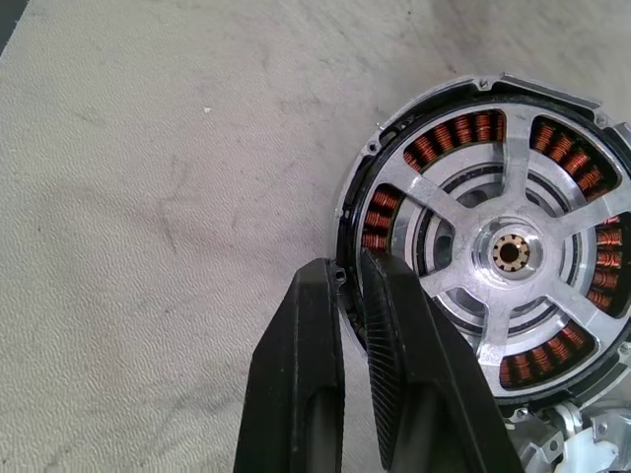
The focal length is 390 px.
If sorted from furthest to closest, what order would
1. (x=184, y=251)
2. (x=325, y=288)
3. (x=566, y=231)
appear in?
1. (x=184, y=251)
2. (x=566, y=231)
3. (x=325, y=288)

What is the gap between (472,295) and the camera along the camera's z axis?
100mm

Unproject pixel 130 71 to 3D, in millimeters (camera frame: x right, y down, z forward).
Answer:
(-61, -56, 131)

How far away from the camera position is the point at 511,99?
0.339 ft

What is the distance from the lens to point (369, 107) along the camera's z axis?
0.479 ft

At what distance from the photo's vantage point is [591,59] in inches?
6.91

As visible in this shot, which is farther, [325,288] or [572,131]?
[572,131]

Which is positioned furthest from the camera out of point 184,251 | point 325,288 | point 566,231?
point 184,251

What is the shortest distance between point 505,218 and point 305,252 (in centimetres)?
6.3

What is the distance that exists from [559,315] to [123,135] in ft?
0.46

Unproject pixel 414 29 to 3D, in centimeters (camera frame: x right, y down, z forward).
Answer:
(4.3, -8.5, 15.8)

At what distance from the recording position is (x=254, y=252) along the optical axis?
0.430 feet

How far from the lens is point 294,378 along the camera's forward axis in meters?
0.06

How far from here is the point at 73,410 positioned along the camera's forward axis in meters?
0.11

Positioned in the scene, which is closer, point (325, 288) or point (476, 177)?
point (325, 288)

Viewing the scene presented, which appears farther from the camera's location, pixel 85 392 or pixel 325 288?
pixel 85 392

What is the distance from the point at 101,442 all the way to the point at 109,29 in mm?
135

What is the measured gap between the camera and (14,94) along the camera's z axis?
123mm

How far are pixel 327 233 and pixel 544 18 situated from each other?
0.15 metres

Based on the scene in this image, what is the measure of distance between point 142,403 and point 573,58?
0.22 meters

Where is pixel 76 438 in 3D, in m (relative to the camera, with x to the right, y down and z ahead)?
(-0.068, 0.059, 0.112)

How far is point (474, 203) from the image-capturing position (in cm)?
10.5
